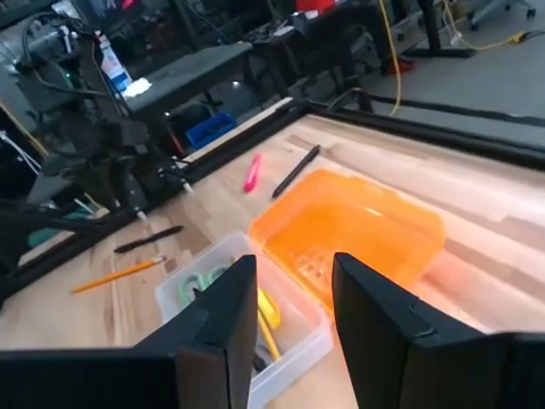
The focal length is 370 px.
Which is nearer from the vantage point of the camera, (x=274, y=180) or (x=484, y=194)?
(x=484, y=194)

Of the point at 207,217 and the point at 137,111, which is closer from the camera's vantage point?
the point at 207,217

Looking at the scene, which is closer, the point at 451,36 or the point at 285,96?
the point at 285,96

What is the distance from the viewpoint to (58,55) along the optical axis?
50.4cm

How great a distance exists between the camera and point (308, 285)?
389 mm

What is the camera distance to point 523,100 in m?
2.108

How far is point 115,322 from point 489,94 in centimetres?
253.4

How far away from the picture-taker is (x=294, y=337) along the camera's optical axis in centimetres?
34.4

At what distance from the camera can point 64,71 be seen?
18.63 inches

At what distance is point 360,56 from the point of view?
131.85 inches

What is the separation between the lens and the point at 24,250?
0.808 metres

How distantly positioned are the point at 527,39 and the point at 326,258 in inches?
126.01

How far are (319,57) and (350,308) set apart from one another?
143.38 inches

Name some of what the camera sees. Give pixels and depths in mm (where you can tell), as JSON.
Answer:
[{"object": "lid", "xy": [349, 232], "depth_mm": 427}, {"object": "box", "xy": [294, 336]}]

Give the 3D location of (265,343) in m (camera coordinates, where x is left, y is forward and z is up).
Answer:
(0.007, 0.346, -0.131)

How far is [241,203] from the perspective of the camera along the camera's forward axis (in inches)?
23.89

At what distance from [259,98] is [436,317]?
3923 millimetres

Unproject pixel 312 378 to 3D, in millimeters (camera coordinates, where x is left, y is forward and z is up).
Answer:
(-33, 305, -145)
